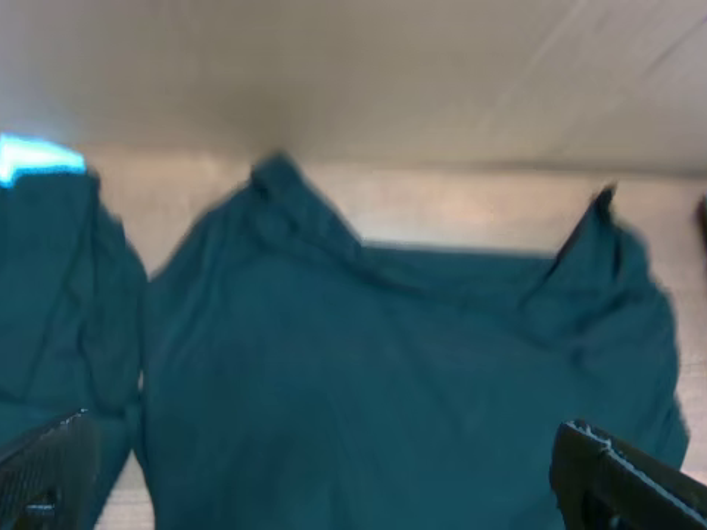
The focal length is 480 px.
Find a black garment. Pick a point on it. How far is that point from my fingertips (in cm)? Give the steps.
Where the fingertips would meet: pixel (322, 435), depth: about 9.5 cm
Black garment: pixel (370, 373), depth: about 51.7 cm
Ahead = object depth - fingertip depth = 51.7 - 9.5 = 42.2 cm
Right of the fingertips: about 4.8 cm
Down from the fingertips: about 8.2 cm
Straight-line distance = sqrt(ahead^2 + right^2 + down^2) = sqrt(42.2^2 + 4.8^2 + 8.2^2) = 43.3 cm
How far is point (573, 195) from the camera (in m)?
0.640
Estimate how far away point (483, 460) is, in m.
0.498
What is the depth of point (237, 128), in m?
0.528
